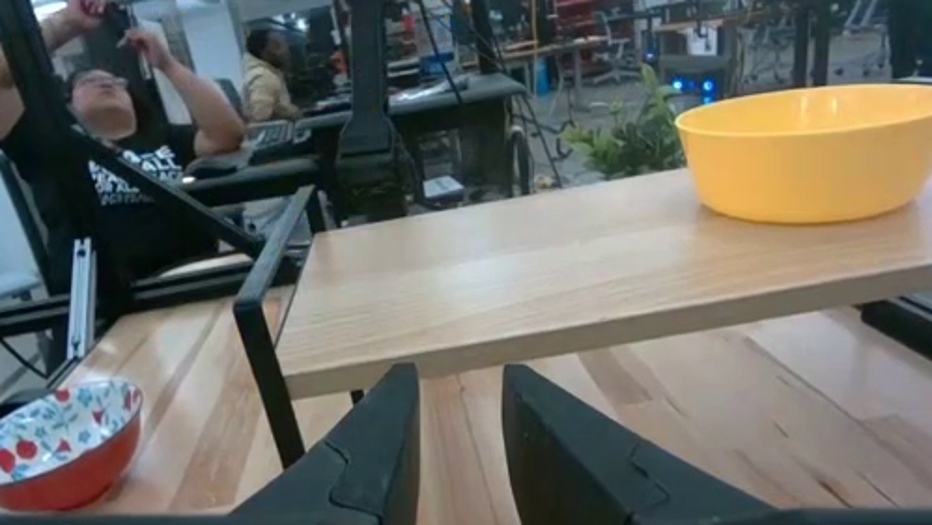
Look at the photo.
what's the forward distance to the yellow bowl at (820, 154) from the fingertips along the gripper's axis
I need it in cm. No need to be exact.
17 centimeters
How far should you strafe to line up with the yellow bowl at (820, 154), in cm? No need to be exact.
right: 17 centimeters
